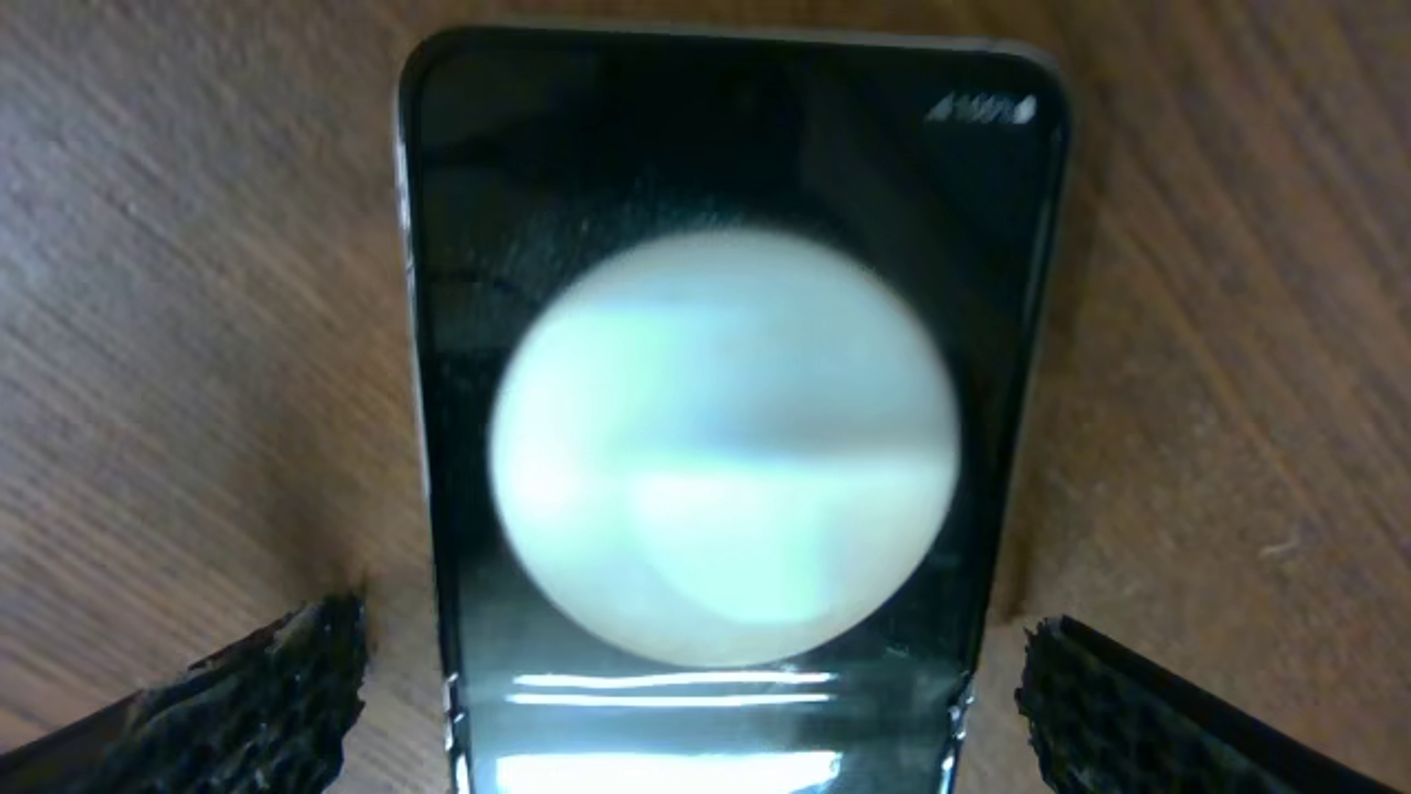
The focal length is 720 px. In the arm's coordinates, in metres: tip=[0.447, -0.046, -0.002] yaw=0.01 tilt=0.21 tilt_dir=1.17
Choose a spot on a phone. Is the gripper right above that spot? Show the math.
Phone: at (596, 142)
Spot straight below the gripper: (699, 651)
Gap right in the picture: about -0.011 m
Gap up in the picture: about 0.064 m
Picture right, in the arm's axes = (cos(yaw), sin(yaw)) = (cos(0.01), sin(0.01)) = (1.000, 0.010)
Picture up, in the arm's axes = (-sin(yaw), cos(yaw)) = (-0.010, 1.000)
Move = gap right * picture right + gap up * picture up = -0.011 * (1.000, 0.010) + 0.064 * (-0.010, 1.000) = (-0.012, 0.064) m
New position = tip + move = (0.447, -0.046) + (-0.012, 0.064) = (0.435, 0.018) m
Distance to move = sqrt((-0.012)^2 + 0.064^2) = 0.065 m
Lined up (within 0.02 m)? 0.065 >= 0.02, so no
